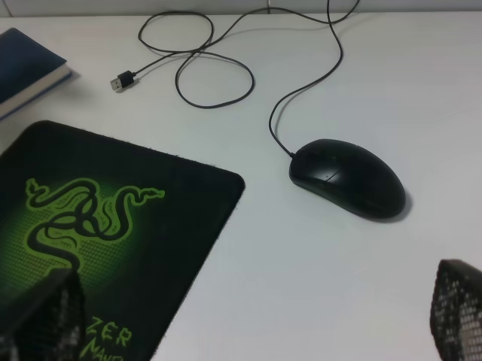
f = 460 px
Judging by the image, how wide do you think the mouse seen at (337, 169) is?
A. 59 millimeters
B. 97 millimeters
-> A
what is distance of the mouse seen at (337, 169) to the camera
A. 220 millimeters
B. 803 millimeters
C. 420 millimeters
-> C
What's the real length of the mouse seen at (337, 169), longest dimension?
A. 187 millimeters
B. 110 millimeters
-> B
